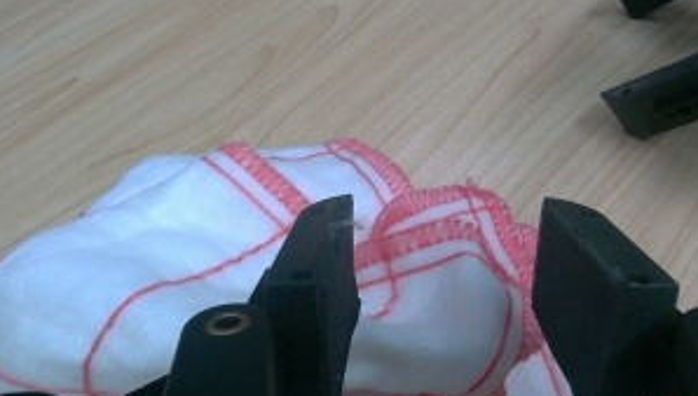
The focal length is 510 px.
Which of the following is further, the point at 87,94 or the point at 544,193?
the point at 87,94

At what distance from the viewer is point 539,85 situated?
8.72 inches

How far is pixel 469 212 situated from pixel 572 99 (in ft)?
0.307

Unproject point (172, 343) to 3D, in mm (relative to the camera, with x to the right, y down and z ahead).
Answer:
(-40, 33, 119)

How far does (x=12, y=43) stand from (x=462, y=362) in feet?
0.948

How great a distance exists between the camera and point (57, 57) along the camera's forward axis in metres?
0.275

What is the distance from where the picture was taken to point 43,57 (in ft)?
0.905

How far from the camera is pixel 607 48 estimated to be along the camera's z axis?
0.230 m

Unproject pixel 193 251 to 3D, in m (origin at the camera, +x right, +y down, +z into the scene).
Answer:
(-0.042, 0.015, 0.143)

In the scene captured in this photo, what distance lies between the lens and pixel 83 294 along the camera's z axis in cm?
13.1

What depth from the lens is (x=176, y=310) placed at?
0.407 feet

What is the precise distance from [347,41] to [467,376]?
0.607 ft

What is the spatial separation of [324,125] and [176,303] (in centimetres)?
11.7

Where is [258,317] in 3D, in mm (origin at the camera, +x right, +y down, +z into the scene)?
(-12, 17, 72)

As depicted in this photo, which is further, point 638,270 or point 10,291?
point 10,291

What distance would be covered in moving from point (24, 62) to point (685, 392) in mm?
312

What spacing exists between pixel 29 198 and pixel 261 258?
0.131m

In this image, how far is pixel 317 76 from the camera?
0.795 ft

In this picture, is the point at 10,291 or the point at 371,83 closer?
the point at 10,291

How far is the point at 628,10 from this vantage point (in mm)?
238

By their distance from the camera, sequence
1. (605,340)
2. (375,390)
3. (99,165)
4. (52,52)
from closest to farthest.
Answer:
(605,340) < (375,390) < (99,165) < (52,52)

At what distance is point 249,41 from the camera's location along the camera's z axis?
0.264m

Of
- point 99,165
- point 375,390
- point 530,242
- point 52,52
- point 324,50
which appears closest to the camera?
point 375,390
